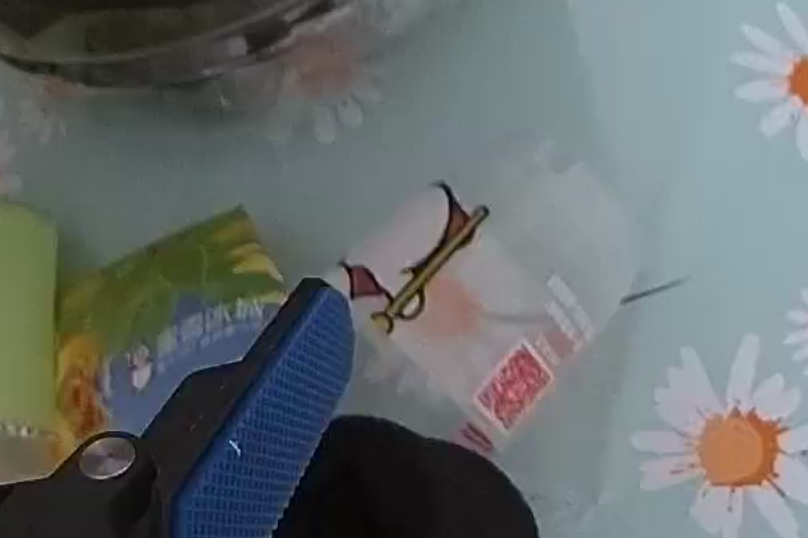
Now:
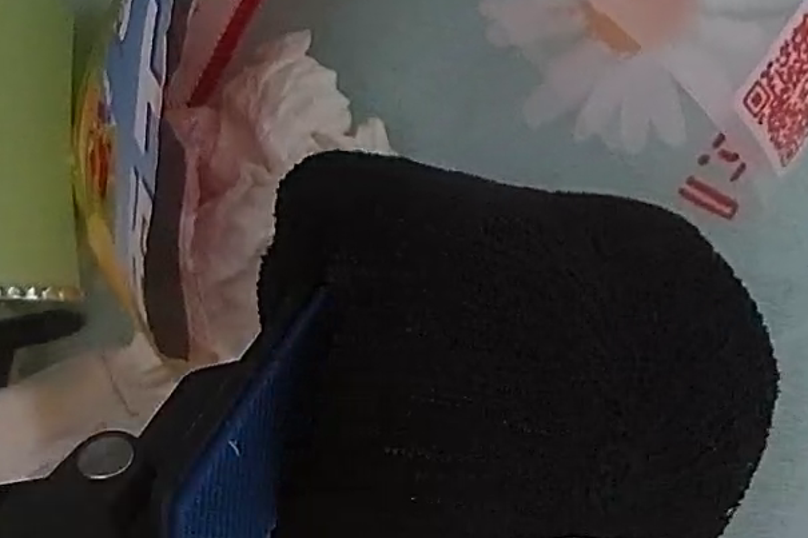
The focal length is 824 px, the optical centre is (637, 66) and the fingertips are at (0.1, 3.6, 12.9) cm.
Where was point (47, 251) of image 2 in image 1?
[37, 407]
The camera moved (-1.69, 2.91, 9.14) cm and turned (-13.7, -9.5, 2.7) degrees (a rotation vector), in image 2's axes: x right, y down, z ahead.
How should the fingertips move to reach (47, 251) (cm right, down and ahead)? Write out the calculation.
Match in image 1: (37, 407)
Lens distortion: too large to triangulate
Depth by eye ≈ 13.2 cm
Right of the camera ≈ -11.9 cm
Down from the camera ≈ 3.7 cm
From the fingertips = (right, down, depth) - fingertips = (-11.9, 3.7, 13.2) - (0.1, 3.6, 12.9) = (-12.0, 0.1, 0.3) cm
Between the fingers? no
